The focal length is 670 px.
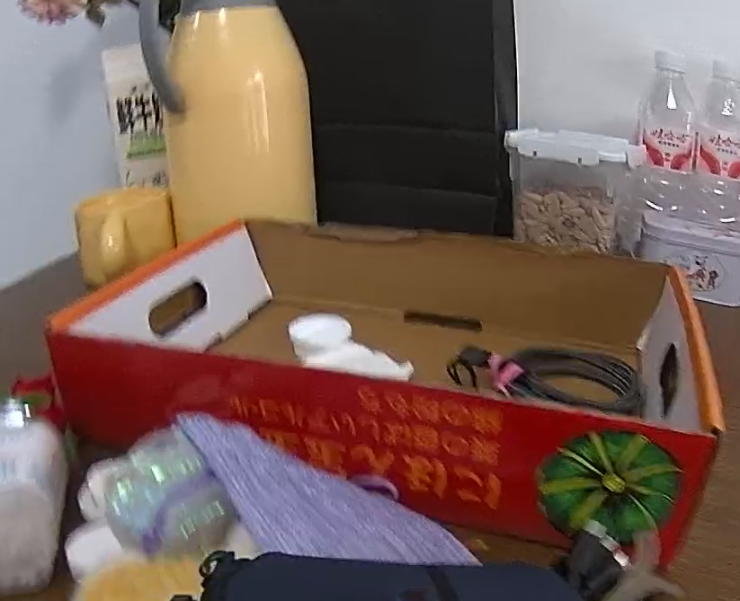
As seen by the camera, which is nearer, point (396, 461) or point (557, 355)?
point (396, 461)

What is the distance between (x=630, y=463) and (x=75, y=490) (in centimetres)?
26.4

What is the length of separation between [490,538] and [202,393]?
0.147 meters

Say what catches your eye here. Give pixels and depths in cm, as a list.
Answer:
- red cardboard box [387,424]: 27.4 cm

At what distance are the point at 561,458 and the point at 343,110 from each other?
510 millimetres

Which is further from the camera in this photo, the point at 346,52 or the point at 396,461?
the point at 346,52

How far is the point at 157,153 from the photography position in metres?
0.711

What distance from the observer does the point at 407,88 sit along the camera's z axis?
643 millimetres

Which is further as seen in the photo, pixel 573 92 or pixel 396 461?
pixel 573 92

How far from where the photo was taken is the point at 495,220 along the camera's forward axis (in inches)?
25.64

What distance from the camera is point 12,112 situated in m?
0.981

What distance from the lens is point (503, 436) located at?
0.257 metres

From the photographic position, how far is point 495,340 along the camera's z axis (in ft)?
1.538

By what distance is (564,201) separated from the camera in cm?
59.9

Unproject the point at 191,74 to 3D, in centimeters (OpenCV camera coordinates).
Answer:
(-14.9, -20.6, 55.5)

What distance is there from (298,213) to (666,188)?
14.40 inches

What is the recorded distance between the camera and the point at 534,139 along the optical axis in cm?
59.0

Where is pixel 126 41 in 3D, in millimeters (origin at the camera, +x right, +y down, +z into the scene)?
(-326, -383, 859)
